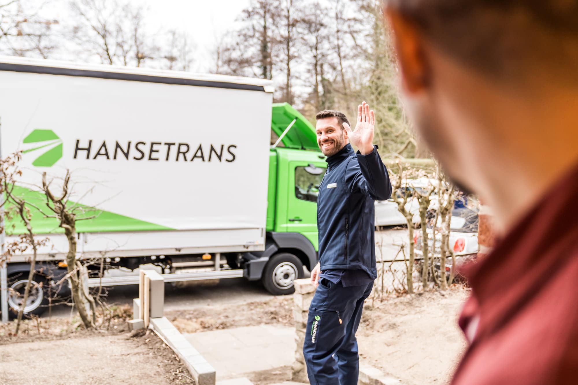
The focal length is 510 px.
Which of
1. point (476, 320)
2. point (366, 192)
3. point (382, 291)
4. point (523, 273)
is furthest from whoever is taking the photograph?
point (382, 291)

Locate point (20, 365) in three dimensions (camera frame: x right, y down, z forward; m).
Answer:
(-2.34, 1.51, 4.47)

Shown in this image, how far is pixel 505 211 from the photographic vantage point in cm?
49

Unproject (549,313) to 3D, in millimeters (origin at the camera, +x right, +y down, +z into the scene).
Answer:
(203, 94, 401)

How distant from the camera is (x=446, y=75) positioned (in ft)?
1.61

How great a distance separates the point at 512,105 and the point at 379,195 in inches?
108

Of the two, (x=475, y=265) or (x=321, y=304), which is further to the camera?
(x=321, y=304)

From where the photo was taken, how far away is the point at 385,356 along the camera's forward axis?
5.34m

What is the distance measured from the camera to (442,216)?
6.90m

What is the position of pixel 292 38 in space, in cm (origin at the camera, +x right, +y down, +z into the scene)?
(13, -645, 2158)

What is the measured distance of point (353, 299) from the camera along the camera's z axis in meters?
3.50

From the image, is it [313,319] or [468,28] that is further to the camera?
[313,319]

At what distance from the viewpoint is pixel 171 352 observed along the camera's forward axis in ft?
16.0

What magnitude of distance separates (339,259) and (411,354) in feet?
7.66

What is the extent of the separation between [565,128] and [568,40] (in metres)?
0.08

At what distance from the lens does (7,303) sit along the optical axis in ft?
22.0

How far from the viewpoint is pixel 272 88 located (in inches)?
336

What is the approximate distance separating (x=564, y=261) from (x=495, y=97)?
0.15m

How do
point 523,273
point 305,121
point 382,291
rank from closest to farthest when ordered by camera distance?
point 523,273, point 382,291, point 305,121

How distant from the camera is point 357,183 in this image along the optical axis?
3430 millimetres

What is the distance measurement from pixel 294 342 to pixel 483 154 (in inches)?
255

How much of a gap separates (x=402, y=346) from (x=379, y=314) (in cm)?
94

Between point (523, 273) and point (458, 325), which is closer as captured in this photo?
point (523, 273)
